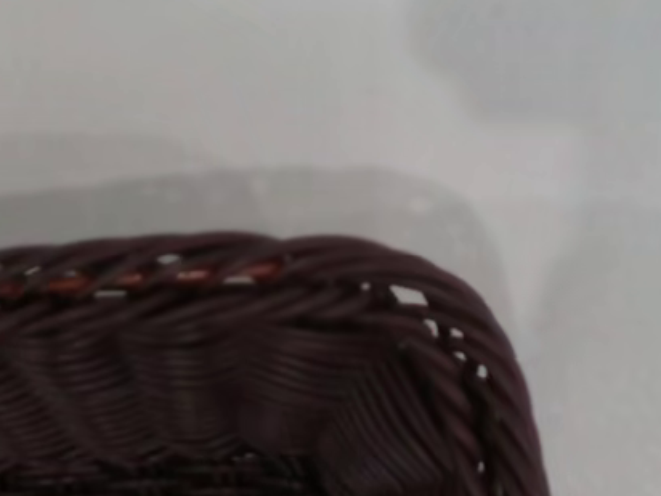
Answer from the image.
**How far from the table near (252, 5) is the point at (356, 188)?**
6.4 centimeters

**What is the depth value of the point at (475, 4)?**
29.4 centimeters

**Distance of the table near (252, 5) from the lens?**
29.1 centimeters

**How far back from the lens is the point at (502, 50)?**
29.3 centimeters

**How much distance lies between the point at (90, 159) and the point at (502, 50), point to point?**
12.7 centimeters

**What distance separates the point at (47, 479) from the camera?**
27.1 centimeters

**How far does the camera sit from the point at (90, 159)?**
28.3 centimeters

